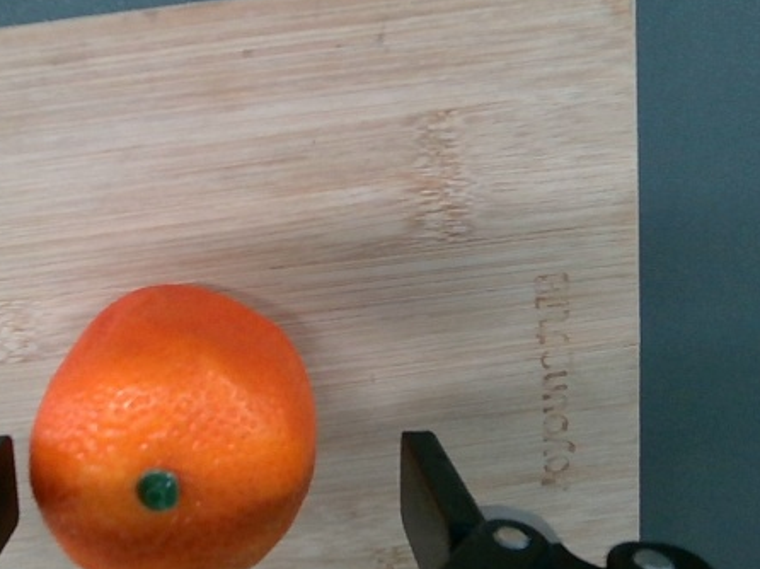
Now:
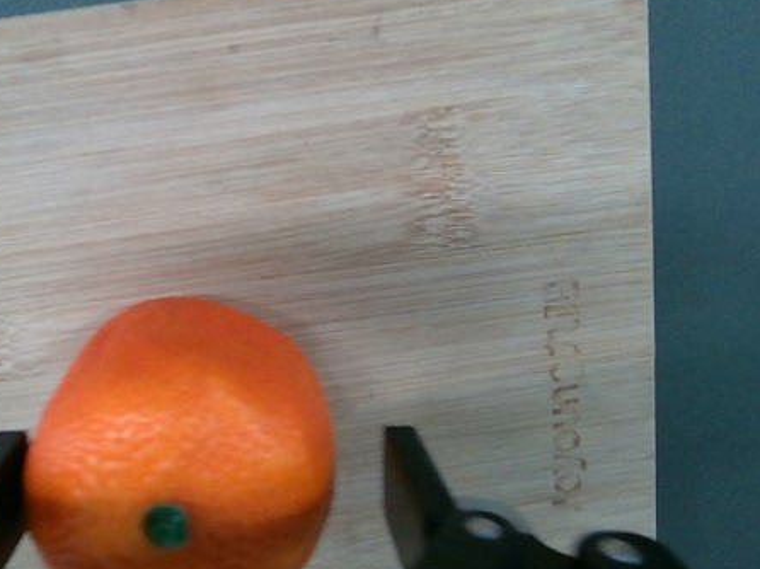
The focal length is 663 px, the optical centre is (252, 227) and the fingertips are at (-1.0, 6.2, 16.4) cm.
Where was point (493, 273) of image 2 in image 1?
[488, 266]
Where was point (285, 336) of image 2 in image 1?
[276, 323]
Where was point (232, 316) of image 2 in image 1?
[227, 303]
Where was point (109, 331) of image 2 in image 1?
[113, 312]
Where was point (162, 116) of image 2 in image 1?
[180, 116]
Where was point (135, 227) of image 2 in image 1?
[153, 219]
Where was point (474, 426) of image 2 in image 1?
[468, 410]
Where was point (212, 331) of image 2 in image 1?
[207, 315]
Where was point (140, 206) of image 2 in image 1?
[158, 200]
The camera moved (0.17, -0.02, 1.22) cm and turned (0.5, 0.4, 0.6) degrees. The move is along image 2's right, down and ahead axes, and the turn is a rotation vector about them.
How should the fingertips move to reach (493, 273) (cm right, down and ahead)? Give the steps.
Match in image 1: (488, 266)
Lens distortion: small
With the camera's turn undone = (488, 266) rotated by (-0.5, -0.4, -0.6) degrees = (483, 269)
Parallax in x = 483 - 493 = -10 px
Pixels from centre = 483 - 252 = 231 px
Depth = (focal length · move right - pixels from centre · move ahead) / parallax = (663 · 0.17 - 231 · 1.22) / (-10) = (112.71 - 281.82) / (-10) = -169.11 / (-10) = 16.9 cm
Right of the camera = (x - centre x) · depth / focal length = (493 - 252) · 16.9 / 663 = 6.1 cm
Down from the camera = (y - centre y) · depth / focal length = (273 - 227) · 16.9 / 663 = 1.2 cm
From the fingertips = (right, down, depth) - fingertips = (6.1, 1.2, 16.9) - (-1.0, 6.2, 16.4) = (7.1, -5.0, 0.5) cm
Would the fingertips close on that exact spot? no
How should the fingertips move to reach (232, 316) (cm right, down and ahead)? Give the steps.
Match in image 1: (227, 303)
Lens distortion: small
With the camera's turn undone = (227, 303) rotated by (-0.5, -0.4, -0.6) degrees = (223, 309)
Parallax in x = 223 - 232 = -9 px, too small to triangulate
Estimated depth ≈ 16.4 cm
Right of the camera = (x - centre x) · depth / focal length = (232 - 252) · 16.4 / 663 = -0.5 cm
Down from the camera = (y - centre y) · depth / focal length = (316 - 227) · 16.4 / 663 = 2.2 cm
From the fingertips = (right, down, depth) - fingertips = (-0.5, 2.2, 16.4) - (-1.0, 6.2, 16.4) = (0.5, -4.0, 0.0) cm
Would the fingertips close on that exact spot? no
